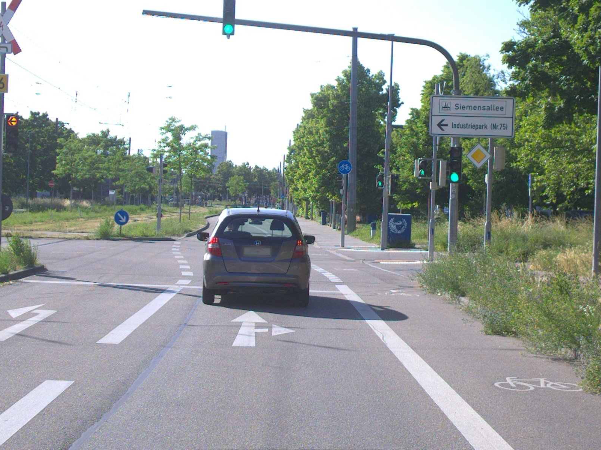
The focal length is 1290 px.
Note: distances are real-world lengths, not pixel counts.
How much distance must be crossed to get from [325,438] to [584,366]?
203 inches

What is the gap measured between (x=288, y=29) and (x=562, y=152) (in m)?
32.9

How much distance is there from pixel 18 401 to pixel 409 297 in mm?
13916

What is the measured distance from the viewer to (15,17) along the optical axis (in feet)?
88.9

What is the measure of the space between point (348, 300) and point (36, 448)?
14.2 m

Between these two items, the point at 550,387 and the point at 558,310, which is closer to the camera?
the point at 550,387

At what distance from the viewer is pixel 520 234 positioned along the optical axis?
48026 millimetres

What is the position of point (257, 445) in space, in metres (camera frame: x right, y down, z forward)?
(-0.28, 1.42, 8.35)

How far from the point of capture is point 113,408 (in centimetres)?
986

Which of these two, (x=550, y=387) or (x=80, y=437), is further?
(x=550, y=387)

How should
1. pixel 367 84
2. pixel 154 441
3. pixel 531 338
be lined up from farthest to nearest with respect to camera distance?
pixel 367 84, pixel 531 338, pixel 154 441

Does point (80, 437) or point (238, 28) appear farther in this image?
point (238, 28)

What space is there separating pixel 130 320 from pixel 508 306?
17.8ft

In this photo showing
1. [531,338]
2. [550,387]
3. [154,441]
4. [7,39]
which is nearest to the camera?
[154,441]

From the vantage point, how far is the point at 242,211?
19.6 meters

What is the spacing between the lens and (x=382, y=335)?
16032 mm

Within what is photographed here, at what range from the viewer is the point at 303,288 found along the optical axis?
19.0 m

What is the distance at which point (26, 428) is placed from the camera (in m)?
8.77

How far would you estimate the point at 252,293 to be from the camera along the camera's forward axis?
19077mm

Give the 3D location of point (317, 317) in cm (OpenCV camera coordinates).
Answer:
(24, 130, 1830)

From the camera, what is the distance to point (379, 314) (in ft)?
62.6

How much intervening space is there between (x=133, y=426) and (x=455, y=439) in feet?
7.34

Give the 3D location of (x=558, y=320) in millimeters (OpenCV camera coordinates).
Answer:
(2804, 1031, 14028)
